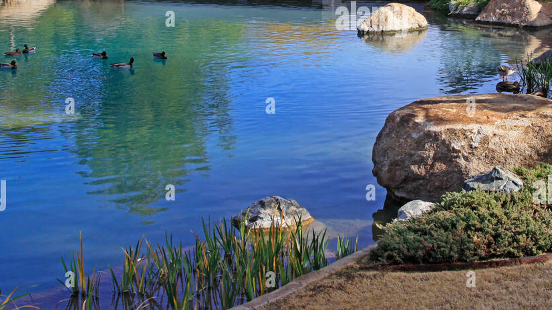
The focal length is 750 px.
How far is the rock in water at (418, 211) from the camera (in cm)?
677.7
